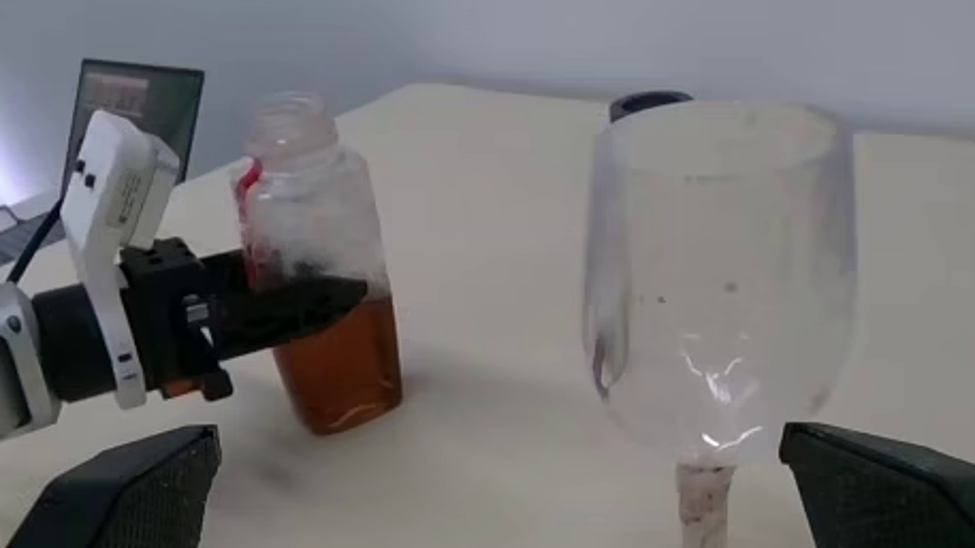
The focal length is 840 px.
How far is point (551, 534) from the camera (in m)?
0.343
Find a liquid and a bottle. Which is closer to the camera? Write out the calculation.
Liquid: pixel (344, 378), depth: about 40.2 cm
Bottle: pixel (301, 186), depth: about 34.6 cm
Depths: 34.6 < 40.2
Answer: bottle
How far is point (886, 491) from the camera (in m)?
0.082
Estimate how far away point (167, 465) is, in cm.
8.7
